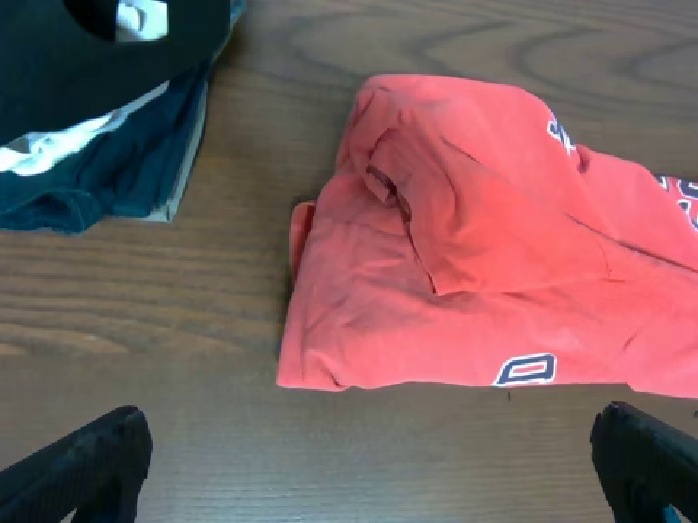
depth of pixel column 406, row 358	30.9 centimeters
pixel column 368, row 102 depth (from camera)	33.2 centimeters
nearest to cam (pixel column 463, row 390|pixel column 675, row 487)	pixel column 675, row 487
camera range to pixel column 556, row 54	41.3 centimeters
pixel column 416, row 295 z distance from camera	31.3 centimeters
